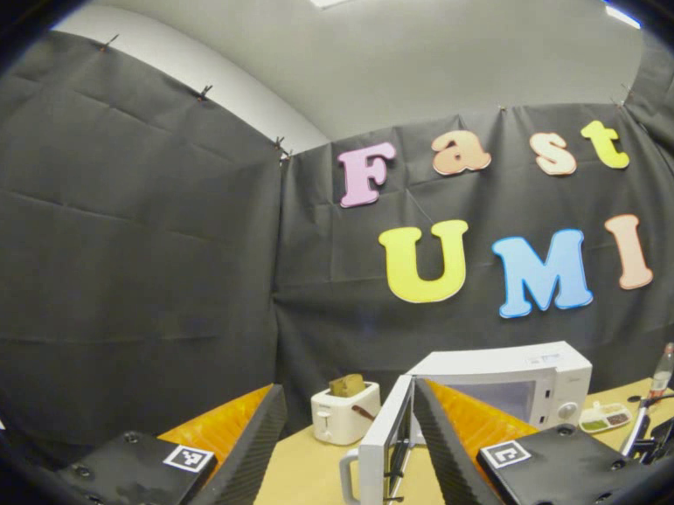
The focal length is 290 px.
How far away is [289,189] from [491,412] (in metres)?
1.476

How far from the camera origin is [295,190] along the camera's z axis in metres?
1.430

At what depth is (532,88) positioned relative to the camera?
1.732 meters

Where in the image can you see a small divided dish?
(602,416)

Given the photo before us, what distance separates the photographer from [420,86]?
222.0 centimetres

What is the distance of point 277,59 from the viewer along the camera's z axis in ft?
6.685

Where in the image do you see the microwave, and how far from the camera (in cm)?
[518, 381], 43.0 cm

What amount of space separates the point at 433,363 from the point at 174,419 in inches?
33.24

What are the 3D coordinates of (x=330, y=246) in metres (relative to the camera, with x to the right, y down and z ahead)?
(-0.026, -0.028, 1.197)

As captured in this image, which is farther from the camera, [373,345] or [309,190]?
[309,190]

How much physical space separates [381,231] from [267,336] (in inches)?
27.33

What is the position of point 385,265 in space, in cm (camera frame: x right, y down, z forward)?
(18.9, 5.5, 106.5)

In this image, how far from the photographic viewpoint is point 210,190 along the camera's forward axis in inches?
41.20

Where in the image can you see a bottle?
[659, 374]

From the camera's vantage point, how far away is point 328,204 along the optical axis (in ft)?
4.241

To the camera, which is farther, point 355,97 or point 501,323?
point 355,97

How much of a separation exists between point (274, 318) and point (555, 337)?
113.1 cm

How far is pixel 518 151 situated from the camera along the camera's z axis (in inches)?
36.51

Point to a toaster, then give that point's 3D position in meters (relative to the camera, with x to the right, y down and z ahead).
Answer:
(343, 411), at (0.014, 0.460, 0.609)

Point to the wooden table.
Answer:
(313, 501)

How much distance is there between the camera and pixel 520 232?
0.855 metres

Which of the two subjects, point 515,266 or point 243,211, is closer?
point 515,266
